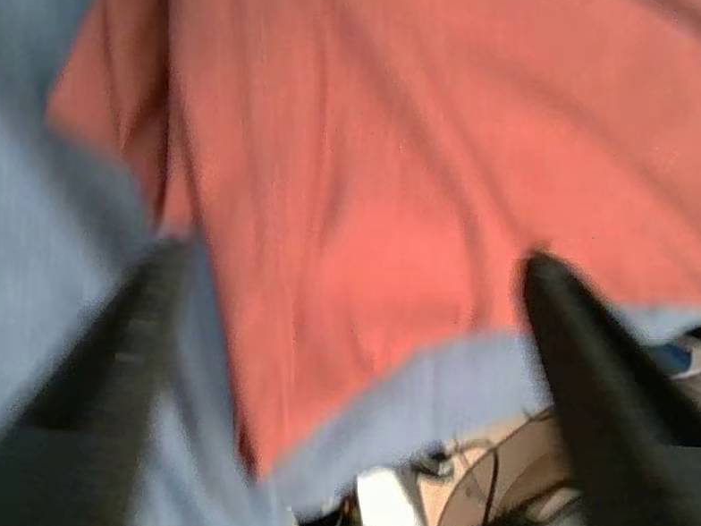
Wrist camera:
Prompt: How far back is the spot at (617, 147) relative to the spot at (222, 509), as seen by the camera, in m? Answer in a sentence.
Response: It's 0.055 m deeper.

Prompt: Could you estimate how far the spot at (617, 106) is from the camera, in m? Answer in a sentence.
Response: It's about 0.287 m away.

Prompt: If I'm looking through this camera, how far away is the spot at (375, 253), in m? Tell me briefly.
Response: Looks like 0.235 m.

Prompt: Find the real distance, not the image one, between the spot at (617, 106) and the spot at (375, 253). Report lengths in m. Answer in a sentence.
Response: I'd say 0.145 m.

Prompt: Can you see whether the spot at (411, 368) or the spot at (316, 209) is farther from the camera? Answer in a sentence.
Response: The spot at (411, 368) sits farther back.

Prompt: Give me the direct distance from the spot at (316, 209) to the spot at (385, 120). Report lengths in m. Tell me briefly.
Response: Looks like 0.041 m.

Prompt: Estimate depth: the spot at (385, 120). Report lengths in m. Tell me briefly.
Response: Somewhere near 0.215 m.

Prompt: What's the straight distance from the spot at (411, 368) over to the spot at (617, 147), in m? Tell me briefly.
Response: Roughly 0.147 m in a straight line.

